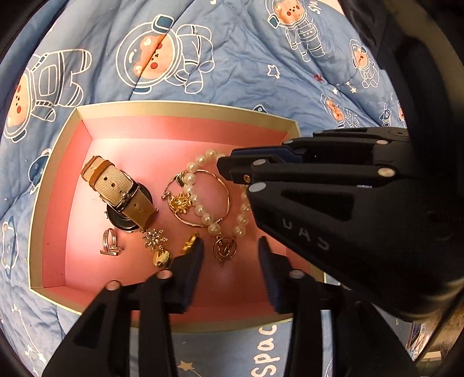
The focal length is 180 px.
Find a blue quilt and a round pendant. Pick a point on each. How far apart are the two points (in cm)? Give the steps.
Blue quilt: at (232, 58), depth: about 16.6 cm
Round pendant: at (225, 248), depth: about 13.5 cm
Difference in the image plane: about 20.5 cm
Depth difference = 16.6 - 13.5 = 3.1 cm
Straight-line distance = sqrt(difference in the image plane^2 + depth difference^2) = sqrt(20.5^2 + 3.1^2) = 20.7 cm
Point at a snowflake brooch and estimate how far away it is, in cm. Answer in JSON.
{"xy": [155, 239], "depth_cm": 11.4}
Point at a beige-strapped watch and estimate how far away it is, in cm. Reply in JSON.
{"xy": [128, 197], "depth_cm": 8.2}
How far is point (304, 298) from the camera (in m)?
0.059
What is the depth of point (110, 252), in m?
0.102
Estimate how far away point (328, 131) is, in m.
0.105
